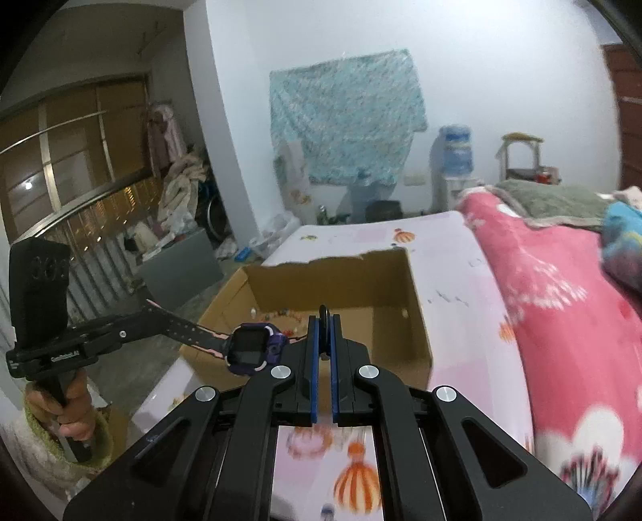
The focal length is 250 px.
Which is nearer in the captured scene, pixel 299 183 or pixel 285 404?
pixel 285 404

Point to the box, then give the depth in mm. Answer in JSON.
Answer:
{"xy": [341, 281], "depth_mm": 383}

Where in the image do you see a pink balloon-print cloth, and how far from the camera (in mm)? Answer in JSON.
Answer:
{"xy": [454, 281], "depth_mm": 395}

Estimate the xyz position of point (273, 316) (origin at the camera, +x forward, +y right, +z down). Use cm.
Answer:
(43.2, -9.9, 9.7)

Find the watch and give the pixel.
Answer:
[253, 349]

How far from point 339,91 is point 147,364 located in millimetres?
2260

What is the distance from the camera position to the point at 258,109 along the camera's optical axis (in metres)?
1.728

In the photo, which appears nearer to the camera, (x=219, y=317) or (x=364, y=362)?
(x=364, y=362)

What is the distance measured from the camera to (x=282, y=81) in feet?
5.396

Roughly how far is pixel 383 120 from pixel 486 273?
1678 mm

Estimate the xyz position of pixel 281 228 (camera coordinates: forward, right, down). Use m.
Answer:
(1.839, -0.355, -0.264)

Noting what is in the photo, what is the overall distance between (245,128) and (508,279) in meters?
1.919

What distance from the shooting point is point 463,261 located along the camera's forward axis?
1.416 feet

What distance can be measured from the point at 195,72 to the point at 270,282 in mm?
1939

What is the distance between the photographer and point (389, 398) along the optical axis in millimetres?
63

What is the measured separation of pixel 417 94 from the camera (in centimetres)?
144.4

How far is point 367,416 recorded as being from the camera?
0.206 feet

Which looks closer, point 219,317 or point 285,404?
point 285,404

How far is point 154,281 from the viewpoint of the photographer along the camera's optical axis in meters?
1.251

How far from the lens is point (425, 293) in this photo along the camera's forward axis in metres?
0.395
